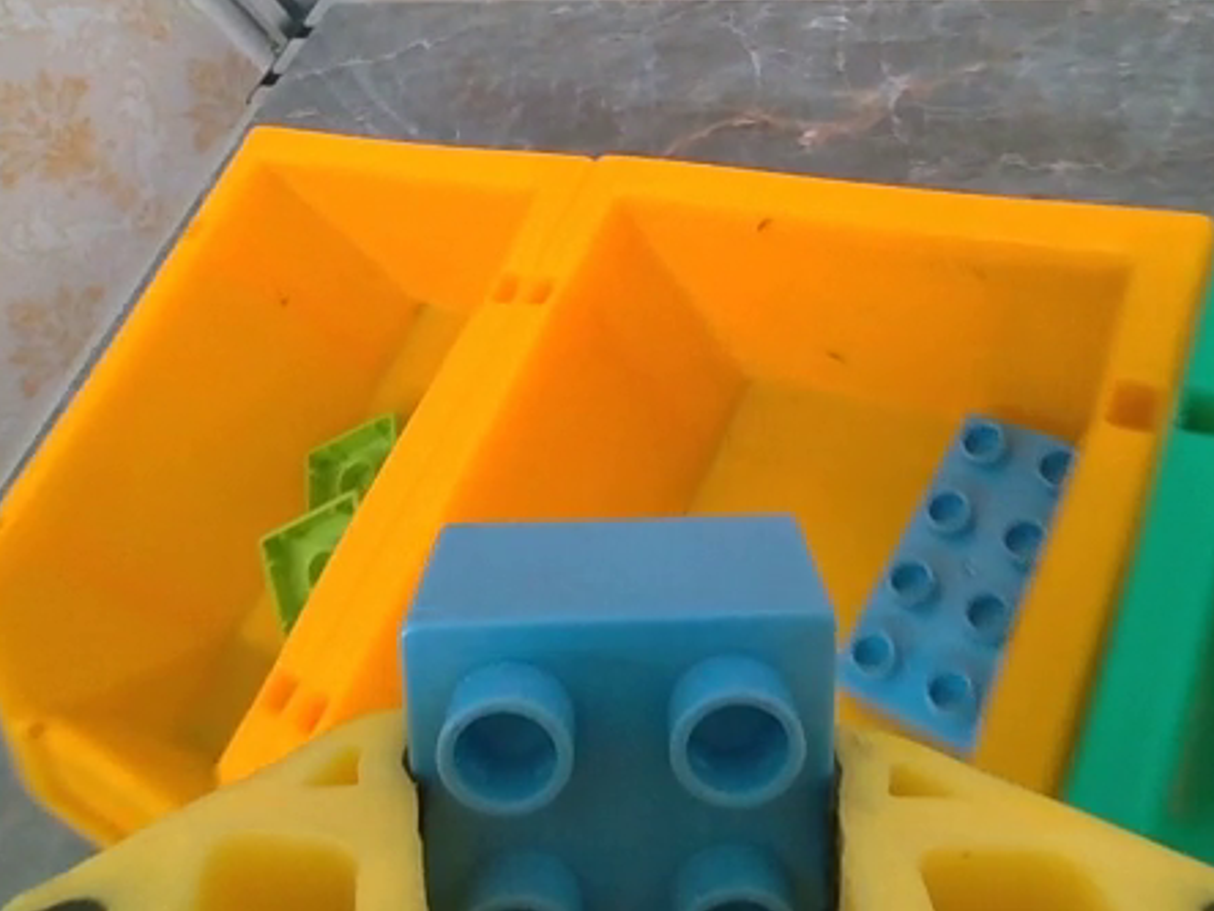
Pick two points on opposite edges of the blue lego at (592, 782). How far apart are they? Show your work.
Physical span ≈ 3.1 cm
Opposite edges: (416, 782), (832, 782)
Span in pixels = 832 − 416 = 416 px
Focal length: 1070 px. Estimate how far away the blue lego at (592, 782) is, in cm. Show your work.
Distance from the camera = focal length × physical span / span in pixels = 1070 × 3.1 / 416 = 8.0 cm
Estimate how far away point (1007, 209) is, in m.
0.177
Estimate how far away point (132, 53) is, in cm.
49.4
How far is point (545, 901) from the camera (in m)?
0.076
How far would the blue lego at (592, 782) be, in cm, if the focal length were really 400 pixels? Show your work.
Distance from the camera = focal length × physical span / span in pixels = 400 × 3.1 / 416 = 3.0 cm
